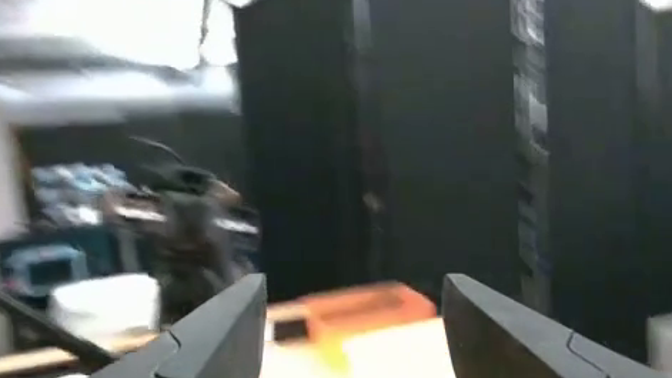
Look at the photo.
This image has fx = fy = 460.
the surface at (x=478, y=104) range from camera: 151 cm
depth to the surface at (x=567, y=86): 160 cm
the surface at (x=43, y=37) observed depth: 304 cm
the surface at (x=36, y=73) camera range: 304 cm
